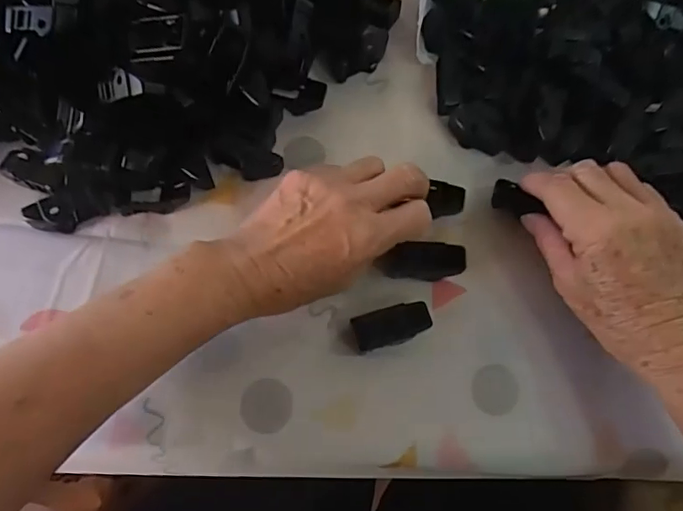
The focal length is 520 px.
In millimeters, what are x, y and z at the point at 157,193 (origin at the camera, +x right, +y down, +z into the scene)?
(-131, -44, 367)

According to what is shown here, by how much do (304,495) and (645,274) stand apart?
0.290 meters

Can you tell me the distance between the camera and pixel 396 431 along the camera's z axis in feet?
1.066

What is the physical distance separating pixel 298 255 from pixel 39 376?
0.461 feet

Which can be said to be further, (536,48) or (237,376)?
(536,48)

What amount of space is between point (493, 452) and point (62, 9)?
389 mm

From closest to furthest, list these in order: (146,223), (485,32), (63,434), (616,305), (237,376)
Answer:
1. (63,434)
2. (616,305)
3. (237,376)
4. (146,223)
5. (485,32)

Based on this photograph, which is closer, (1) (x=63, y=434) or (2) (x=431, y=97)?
(1) (x=63, y=434)

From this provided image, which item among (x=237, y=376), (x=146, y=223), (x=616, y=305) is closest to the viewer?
(x=616, y=305)

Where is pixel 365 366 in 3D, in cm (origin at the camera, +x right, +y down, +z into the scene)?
(1.6, 7.2, 33.5)

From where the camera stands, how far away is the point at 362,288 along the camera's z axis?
0.356 metres

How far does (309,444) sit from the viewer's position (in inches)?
12.63

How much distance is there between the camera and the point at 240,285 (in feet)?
0.954

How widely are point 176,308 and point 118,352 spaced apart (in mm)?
37

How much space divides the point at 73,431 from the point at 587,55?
0.426m

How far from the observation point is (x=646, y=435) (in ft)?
1.068

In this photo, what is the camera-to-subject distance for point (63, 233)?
0.349 meters

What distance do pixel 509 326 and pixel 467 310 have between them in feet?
0.095

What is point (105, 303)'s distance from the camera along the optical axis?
266mm

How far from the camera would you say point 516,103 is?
1.232 ft

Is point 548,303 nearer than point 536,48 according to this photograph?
Yes

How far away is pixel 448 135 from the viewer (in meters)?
0.397

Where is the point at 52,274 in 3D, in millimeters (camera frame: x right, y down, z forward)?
(-189, 12, 338)
